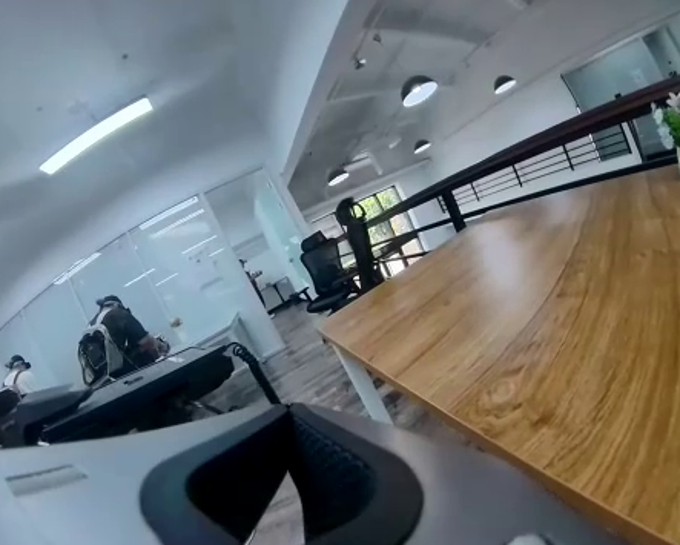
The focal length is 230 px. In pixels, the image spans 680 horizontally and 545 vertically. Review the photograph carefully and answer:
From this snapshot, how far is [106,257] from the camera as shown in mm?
2082

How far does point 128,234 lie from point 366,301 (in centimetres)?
320.1

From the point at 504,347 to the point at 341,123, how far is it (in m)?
5.716

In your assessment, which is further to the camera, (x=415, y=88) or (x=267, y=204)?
(x=267, y=204)

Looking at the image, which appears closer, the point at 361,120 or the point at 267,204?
the point at 267,204

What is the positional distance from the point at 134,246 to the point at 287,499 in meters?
3.154

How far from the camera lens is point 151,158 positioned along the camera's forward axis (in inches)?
88.59

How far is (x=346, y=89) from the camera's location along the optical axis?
3.765 meters

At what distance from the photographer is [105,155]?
1873 millimetres

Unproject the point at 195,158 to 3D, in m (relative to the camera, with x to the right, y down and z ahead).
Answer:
(-1.834, -1.560, 2.550)

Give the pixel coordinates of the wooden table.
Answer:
(594, 349)

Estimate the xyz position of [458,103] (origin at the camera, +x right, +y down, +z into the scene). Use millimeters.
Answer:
(2938, -3976, 4807)

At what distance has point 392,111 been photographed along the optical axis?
5.153 metres

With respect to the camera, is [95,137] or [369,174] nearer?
[95,137]

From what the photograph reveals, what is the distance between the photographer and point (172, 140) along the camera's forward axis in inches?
92.42

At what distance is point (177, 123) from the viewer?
229.4 cm

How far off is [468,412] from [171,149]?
11.880 feet

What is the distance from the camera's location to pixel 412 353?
35.7 centimetres
